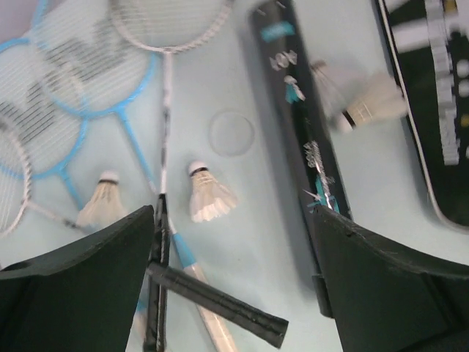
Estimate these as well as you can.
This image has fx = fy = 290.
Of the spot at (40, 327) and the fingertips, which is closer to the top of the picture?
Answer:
the fingertips
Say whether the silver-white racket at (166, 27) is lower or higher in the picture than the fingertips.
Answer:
higher
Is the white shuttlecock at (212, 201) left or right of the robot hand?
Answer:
left
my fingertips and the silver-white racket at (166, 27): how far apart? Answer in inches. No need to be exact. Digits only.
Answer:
15
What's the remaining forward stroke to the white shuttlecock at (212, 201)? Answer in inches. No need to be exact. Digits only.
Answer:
5
